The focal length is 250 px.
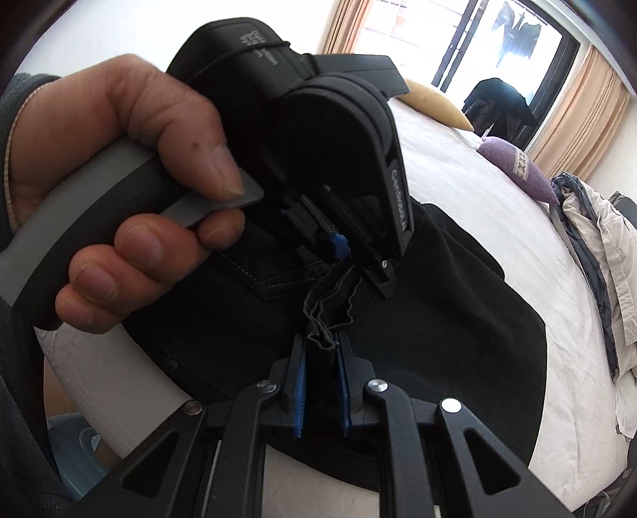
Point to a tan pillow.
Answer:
(438,104)

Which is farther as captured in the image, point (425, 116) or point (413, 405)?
point (425, 116)

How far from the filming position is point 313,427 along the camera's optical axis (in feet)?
0.361

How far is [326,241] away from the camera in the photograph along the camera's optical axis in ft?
0.453

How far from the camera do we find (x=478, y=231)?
299mm

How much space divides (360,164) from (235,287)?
10.8 cm

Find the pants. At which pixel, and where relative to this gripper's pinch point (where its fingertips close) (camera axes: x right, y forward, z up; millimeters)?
[458, 319], offset (108, 38, 2)

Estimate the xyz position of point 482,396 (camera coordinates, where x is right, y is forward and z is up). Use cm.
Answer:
(12.1, 13.5, -9.0)

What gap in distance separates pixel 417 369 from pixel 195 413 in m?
0.135

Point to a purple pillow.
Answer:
(518, 167)

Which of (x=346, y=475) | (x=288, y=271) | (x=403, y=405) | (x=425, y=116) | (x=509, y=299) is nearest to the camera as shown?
(x=403, y=405)

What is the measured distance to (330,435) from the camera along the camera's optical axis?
0.361 feet

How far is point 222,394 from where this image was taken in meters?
0.111

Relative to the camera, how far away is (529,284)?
11.03 inches

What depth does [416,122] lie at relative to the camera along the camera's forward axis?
565mm

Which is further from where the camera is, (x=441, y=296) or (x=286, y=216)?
(x=441, y=296)

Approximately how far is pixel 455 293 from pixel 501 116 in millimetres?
2144

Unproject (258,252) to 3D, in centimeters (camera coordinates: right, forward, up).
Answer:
(-4.0, 15.8, 1.5)

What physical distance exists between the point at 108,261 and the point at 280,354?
0.322 ft

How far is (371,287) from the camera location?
0.156 meters
